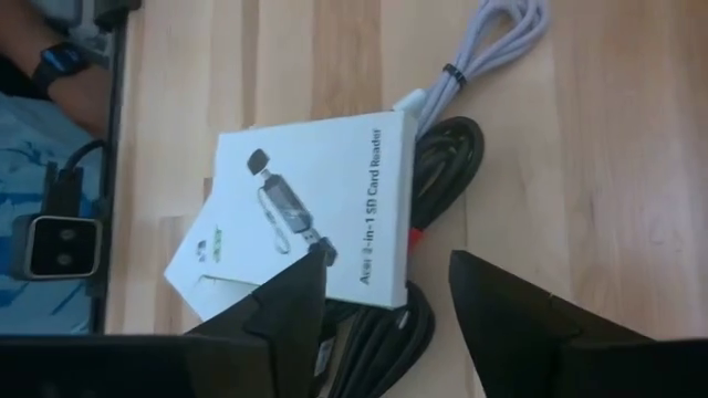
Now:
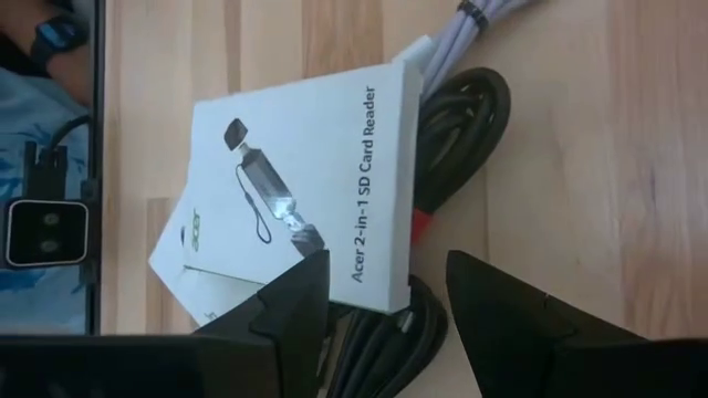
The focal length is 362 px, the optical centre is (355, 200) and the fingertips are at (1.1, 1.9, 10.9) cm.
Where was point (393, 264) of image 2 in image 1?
[395, 269]
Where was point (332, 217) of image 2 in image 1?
[343, 231]
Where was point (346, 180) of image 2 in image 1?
[356, 202]
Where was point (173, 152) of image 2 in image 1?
[188, 175]
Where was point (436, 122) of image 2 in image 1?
[426, 156]
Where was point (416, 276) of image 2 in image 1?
[411, 281]
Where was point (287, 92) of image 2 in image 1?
[304, 129]
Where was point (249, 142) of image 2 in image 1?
[270, 168]
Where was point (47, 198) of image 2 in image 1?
[64, 215]
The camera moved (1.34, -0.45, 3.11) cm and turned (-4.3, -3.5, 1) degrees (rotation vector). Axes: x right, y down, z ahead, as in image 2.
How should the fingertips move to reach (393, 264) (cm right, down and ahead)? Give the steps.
Same point in image 1: (395, 269)
Lens distortion: small
With the camera's turn undone = (395, 269) rotated by (4.3, 3.5, -1) degrees = (418, 241)
Parallax in x = 418 - 393 = 25 px
Pixels from centre = 418 - 355 = 63 px
Depth = (focal length × move right - pixels from centre × move ahead) / parallax = (362 × 1.34 - 63 × 3.11) / 25 = (485.08 - 195.93) / 25 = 289.15 / 25 = 11.6 cm
Right of the camera = (x - centre x) × depth / focal length = (393 - 355) × 11.6 / 362 = 1.2 cm
Down from the camera = (y - centre y) × depth / focal length = (264 - 200) × 11.6 / 362 = 2.1 cm
Offset = (right, down, depth) - fingertips = (1.2, 2.1, 11.6) - (1.1, 1.9, 10.9) = (0.1, 0.2, 0.7) cm
Would closing now pinch that exact spot? maybe
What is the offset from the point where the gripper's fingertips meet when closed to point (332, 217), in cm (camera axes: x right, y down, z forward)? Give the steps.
Same point in image 1: (343, 231)
Lens distortion: small
With the camera's turn undone = (343, 231) rotated by (4.3, 3.5, -1) degrees = (365, 204)
Parallax in x = 365 - 332 = 33 px
Pixels from centre = 365 - 355 = 10 px
Depth = (focal length × move right - pixels from centre × move ahead) / parallax = (362 × 1.34 - 10 × 3.11) / 33 = (485.08 - 31.1) / 33 = 453.98 / 33 = 13.8 cm
Right of the camera = (x - centre x) × depth / focal length = (332 - 355) × 13.8 / 362 = -0.9 cm
Down from the camera = (y - centre y) × depth / focal length = (217 - 200) × 13.8 / 362 = 0.6 cm
Offset = (right, down, depth) - fingertips = (-0.9, 0.6, 13.8) - (1.1, 1.9, 10.9) = (-2.0, -1.3, 2.9) cm
Would closing now pinch that exact spot? no
